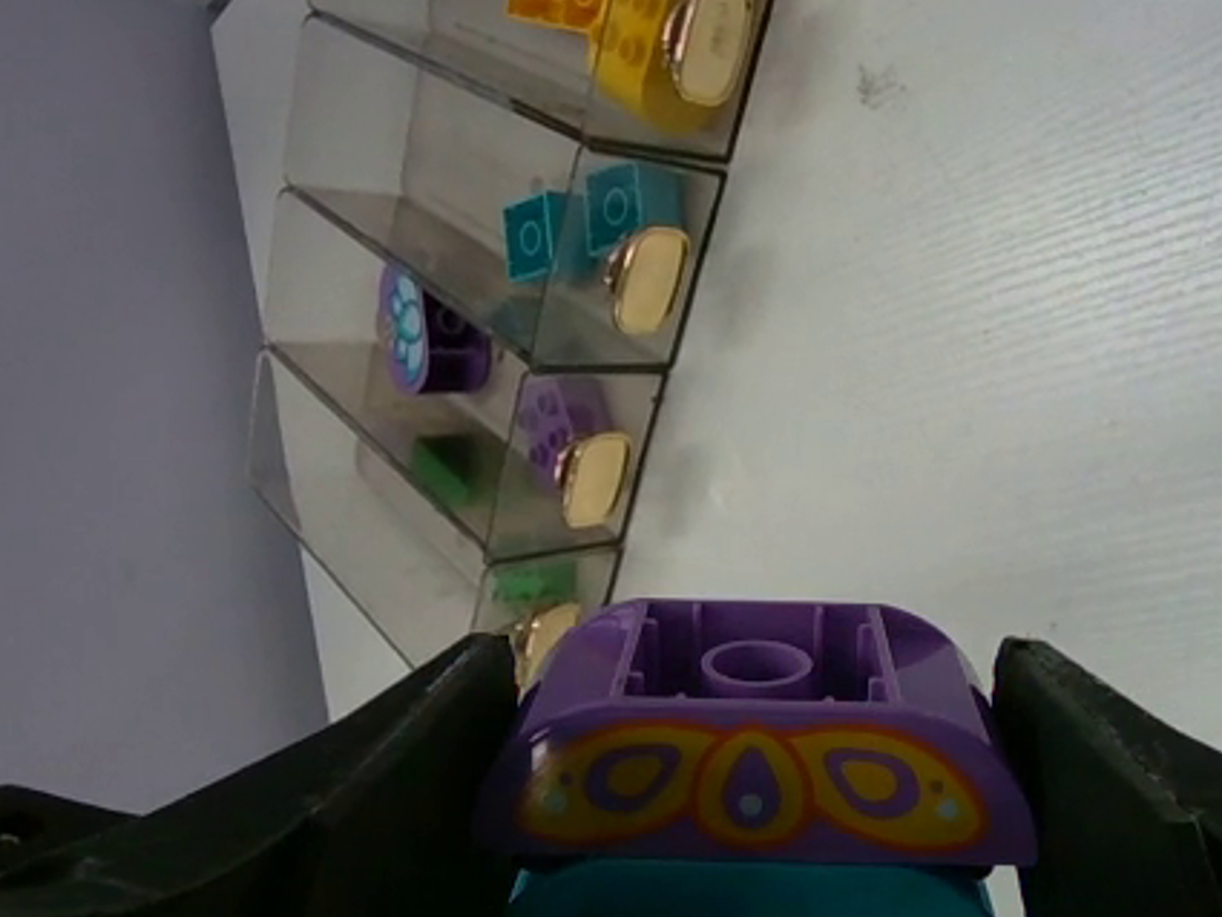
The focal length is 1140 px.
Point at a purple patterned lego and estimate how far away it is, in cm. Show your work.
Location: (688, 728)
Edges: (521, 725), (992, 737)
Size in pixels = √((992 - 521)² + (737 - 725)²) = 471 px
True size ≈ 4.8 cm
Depth = focal length × true size / size in pixels = 1140 × 4.8 / 471 = 11.6 cm
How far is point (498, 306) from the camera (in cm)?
43.4
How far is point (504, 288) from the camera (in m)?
0.454
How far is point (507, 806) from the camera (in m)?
0.111
